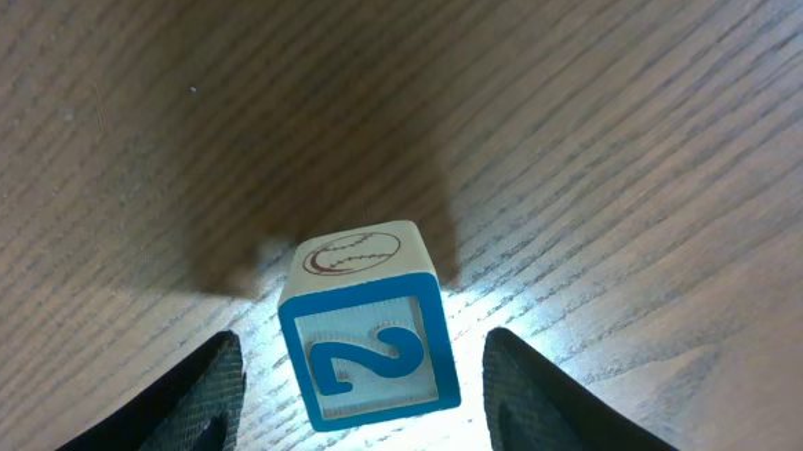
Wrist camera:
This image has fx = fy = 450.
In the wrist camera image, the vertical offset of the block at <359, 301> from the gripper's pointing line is 0.9 inches up.
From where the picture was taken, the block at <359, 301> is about 3.1 inches away.
